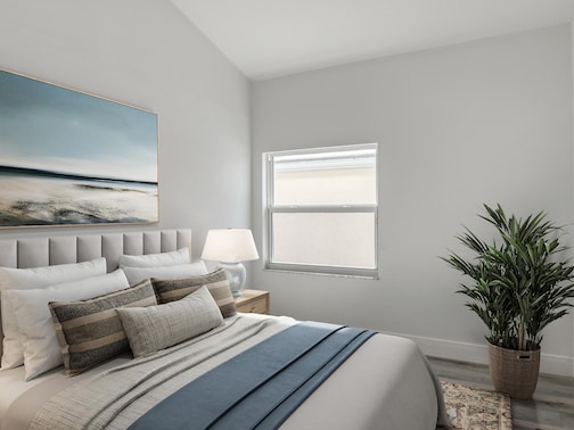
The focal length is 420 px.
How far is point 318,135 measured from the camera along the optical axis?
4.11m

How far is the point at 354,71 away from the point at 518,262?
2.25 metres

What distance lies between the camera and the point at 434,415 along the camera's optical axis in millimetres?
2246

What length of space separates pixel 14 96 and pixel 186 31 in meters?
1.66

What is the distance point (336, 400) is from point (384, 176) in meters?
2.50

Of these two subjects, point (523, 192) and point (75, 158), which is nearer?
point (75, 158)

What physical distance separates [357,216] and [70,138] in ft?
8.25

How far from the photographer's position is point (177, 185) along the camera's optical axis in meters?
3.52

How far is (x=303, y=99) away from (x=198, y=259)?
6.17 feet

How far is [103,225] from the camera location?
2.88m

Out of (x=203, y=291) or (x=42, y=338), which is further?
(x=203, y=291)

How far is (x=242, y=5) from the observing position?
132 inches

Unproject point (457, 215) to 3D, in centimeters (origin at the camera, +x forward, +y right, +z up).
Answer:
(350, 145, 0)

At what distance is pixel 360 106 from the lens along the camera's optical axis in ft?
12.8

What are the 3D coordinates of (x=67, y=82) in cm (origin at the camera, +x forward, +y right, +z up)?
(267, -138, 83)

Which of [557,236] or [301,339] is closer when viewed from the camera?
[301,339]

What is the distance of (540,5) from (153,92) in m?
2.96

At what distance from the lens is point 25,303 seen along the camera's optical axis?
204cm

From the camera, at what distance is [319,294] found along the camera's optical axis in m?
4.14

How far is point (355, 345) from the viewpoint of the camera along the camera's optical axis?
90.2 inches

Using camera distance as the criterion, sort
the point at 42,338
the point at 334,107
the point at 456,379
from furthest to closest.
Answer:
the point at 334,107, the point at 456,379, the point at 42,338

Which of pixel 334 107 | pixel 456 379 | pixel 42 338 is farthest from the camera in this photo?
pixel 334 107

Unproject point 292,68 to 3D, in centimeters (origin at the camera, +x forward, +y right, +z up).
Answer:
(415, 5, 146)
